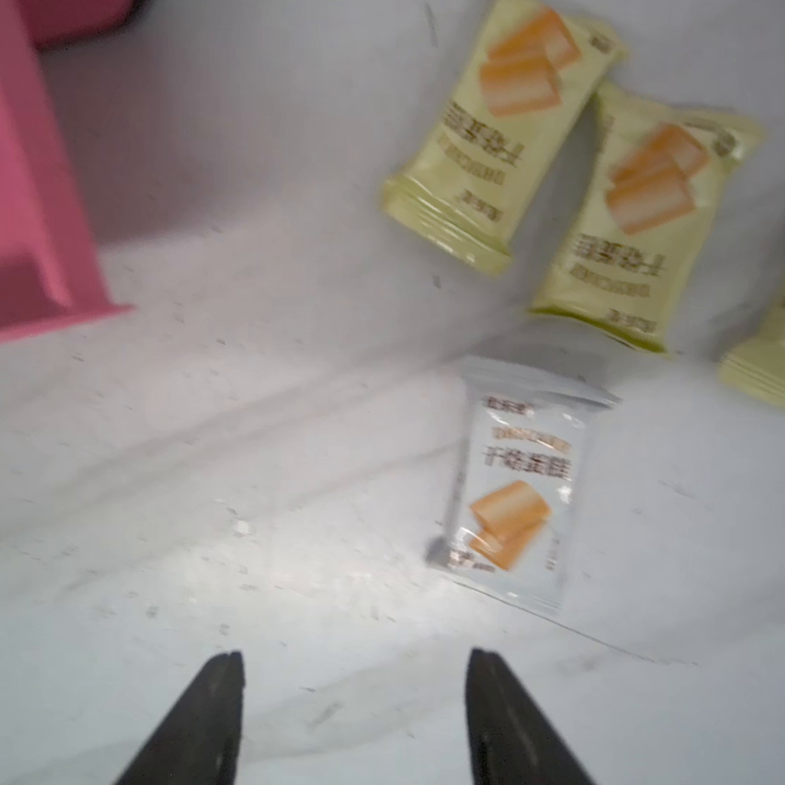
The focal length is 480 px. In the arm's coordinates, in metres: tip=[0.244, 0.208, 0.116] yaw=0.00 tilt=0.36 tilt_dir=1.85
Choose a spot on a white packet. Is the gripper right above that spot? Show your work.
White packet: at (518, 490)
Where the gripper would land: (388, 507)
Offset right in the image ≈ 0.051 m
Offset up in the image ≈ 0.010 m
Image right, in the arm's axes = (cos(yaw), sin(yaw)) = (cos(0.00), sin(0.00)) = (1.000, 0.000)
Image up, in the arm's axes = (-sin(yaw), cos(yaw)) = (0.000, 1.000)
Move = offset right · image right + offset up · image up = 0.051 · (1.000, 0.000) + 0.010 · (0.000, 1.000) = (0.051, 0.010) m
Goal = tip + move = (0.244, 0.208) + (0.051, 0.010) = (0.295, 0.218) m
Distance to move = √(0.051² + 0.010²) = 0.052 m
Lined up (within 0.02 m)? 0.052 ≥ 0.02, so no
